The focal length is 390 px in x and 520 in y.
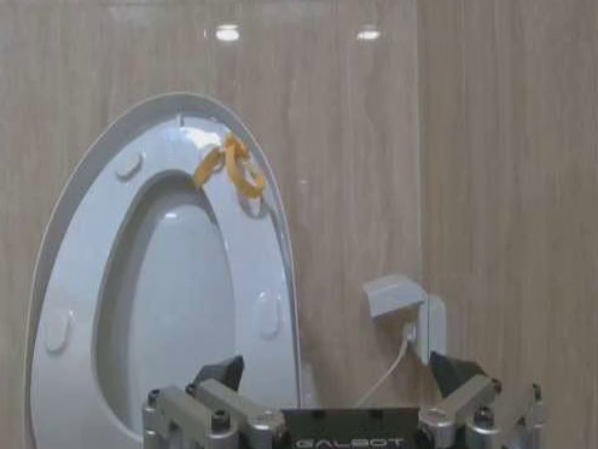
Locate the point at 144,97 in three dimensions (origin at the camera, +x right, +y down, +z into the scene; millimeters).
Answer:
(-343, -213, 902)

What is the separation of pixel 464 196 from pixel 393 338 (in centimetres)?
33.7

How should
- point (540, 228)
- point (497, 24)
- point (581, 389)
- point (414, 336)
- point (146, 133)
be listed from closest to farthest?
1. point (581, 389)
2. point (540, 228)
3. point (497, 24)
4. point (146, 133)
5. point (414, 336)

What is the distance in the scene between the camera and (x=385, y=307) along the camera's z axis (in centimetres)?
76.8

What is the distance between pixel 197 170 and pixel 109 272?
0.172 metres

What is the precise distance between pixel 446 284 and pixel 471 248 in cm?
12.5

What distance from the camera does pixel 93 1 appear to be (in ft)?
2.983

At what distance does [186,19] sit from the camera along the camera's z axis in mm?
904

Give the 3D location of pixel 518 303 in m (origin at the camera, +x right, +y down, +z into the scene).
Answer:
(0.293, 0.079, 0.496)

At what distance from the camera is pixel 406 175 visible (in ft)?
2.960

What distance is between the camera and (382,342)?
0.900 m

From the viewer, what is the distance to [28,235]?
0.916m

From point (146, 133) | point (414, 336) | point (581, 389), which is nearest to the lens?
point (581, 389)

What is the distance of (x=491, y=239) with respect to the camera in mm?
574

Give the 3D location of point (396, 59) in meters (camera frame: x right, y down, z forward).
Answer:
(0.228, -0.286, 0.900)

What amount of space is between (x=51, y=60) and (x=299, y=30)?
0.554m

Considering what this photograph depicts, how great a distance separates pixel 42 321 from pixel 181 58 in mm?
519

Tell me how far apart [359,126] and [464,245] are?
343 mm

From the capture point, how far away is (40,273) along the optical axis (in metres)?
0.579

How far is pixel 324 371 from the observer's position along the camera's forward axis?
907 millimetres

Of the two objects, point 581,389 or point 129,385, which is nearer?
point 581,389

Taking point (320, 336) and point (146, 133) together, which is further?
point (320, 336)

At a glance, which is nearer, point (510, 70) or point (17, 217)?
point (510, 70)
